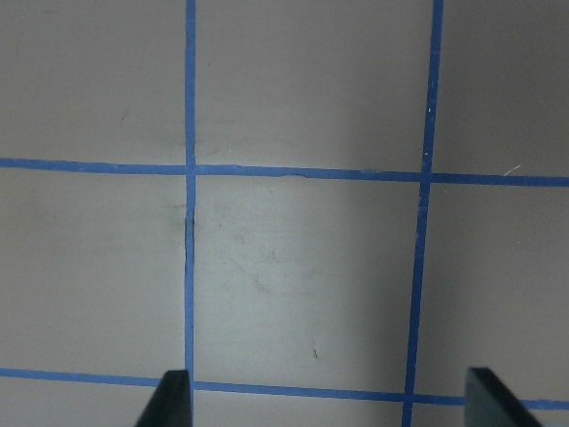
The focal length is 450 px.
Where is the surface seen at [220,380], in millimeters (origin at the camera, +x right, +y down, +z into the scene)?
(-71, 186, 499)

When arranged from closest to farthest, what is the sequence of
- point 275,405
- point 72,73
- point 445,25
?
point 445,25, point 72,73, point 275,405

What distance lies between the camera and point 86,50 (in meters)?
0.462

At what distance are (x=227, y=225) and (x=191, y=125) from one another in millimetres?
109

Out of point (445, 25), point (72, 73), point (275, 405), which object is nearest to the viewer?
point (445, 25)

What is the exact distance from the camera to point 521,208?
453 millimetres

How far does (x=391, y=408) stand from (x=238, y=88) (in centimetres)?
37.9

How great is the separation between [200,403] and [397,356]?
224 millimetres

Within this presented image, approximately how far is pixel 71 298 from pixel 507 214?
0.472 metres

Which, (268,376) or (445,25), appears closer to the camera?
(445,25)

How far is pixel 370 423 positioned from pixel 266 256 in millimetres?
219

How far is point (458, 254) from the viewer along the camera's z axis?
463 millimetres

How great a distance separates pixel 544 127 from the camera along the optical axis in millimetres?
441

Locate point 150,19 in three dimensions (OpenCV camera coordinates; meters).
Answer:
(-0.135, -0.194, 0.454)

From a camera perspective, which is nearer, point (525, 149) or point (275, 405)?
point (525, 149)

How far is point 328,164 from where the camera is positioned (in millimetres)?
461

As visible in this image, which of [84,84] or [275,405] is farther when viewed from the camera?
[275,405]

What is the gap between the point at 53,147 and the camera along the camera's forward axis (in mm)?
478

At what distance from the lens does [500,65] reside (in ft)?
1.434

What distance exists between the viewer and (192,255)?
19.01 inches

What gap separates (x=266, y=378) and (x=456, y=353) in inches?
8.13

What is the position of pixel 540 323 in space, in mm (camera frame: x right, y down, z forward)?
(268, 115, 467)

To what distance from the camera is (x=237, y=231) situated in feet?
1.563
